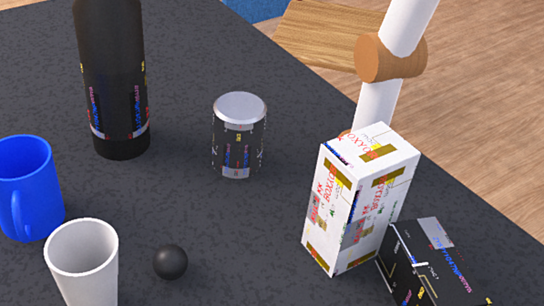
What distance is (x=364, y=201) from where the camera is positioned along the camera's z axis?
60.3 centimetres

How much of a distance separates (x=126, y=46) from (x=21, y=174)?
22.1 centimetres

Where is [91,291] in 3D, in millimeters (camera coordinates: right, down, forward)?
(-183, 141, 539)

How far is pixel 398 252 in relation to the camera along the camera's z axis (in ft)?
2.102

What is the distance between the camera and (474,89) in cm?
252.2

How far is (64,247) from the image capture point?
22.28 inches

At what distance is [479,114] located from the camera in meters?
2.383

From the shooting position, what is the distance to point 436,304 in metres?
0.578

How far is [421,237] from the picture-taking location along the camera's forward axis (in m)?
0.644

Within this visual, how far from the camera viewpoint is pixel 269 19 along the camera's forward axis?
2864mm

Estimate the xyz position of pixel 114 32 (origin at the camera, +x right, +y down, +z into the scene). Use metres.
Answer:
(-0.196, -0.150, 0.654)

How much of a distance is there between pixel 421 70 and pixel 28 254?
1.808 feet

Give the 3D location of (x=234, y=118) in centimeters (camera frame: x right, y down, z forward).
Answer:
(-5.0, -4.6, 71.9)

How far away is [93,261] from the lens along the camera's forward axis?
0.600 m

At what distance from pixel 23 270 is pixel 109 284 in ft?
0.516
